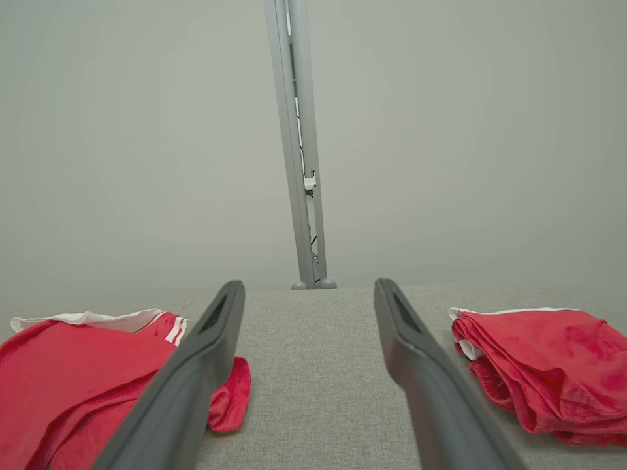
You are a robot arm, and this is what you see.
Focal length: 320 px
In this picture, how far from the camera is the spot at (114, 230)? Answer in cm.
74.7 centimeters
In this picture, how far from the camera is the spot at (271, 315)? Answer in cm.
40.4 centimeters
In this picture, how far from the camera is the spot at (482, 74)? Answer in cm.
60.9 centimeters
In this picture, how far from the camera is the spot at (382, 17)? Answer in cm.
58.6 centimeters
In this picture, how far from the camera is the spot at (563, 328)? Answer in cm.
28.9 centimeters
In this picture, how far from the camera is the spot at (9, 199)? Answer in cm.
72.8 centimeters
